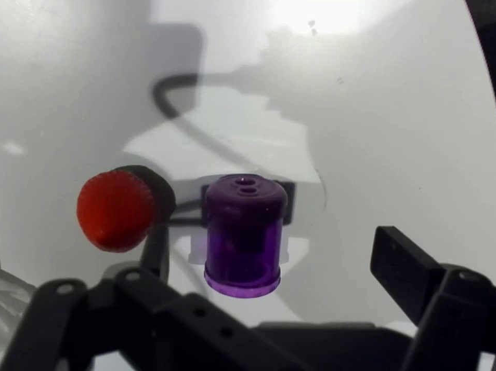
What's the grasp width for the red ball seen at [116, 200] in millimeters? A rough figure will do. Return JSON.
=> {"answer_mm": 41}
